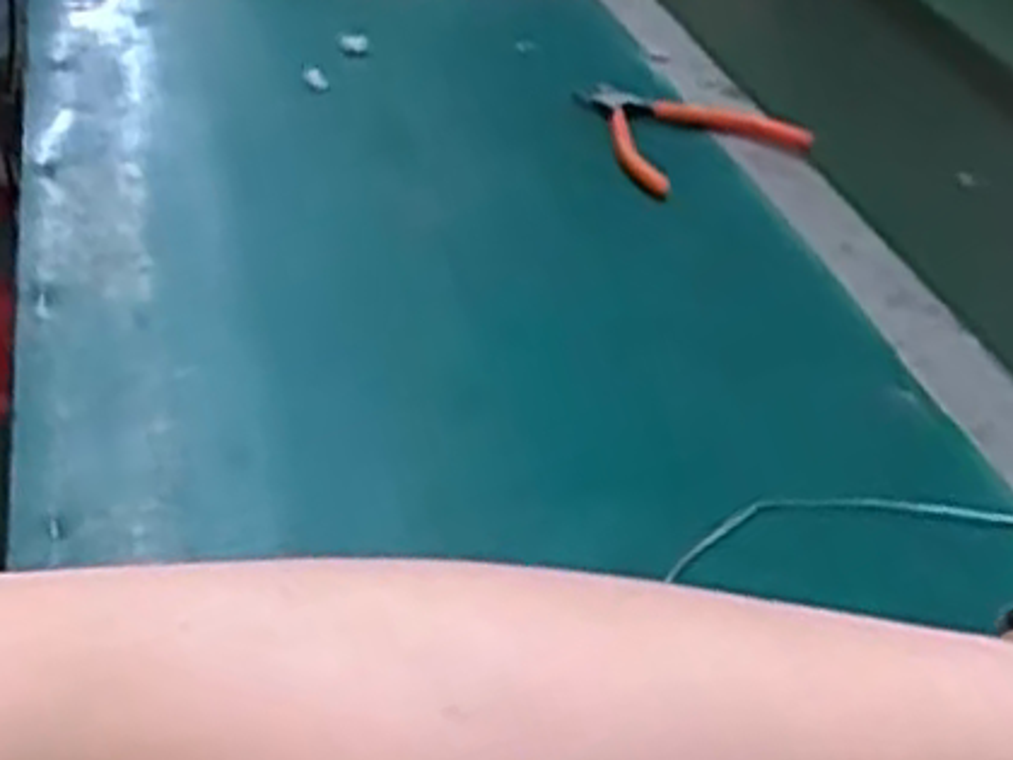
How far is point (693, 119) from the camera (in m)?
0.834
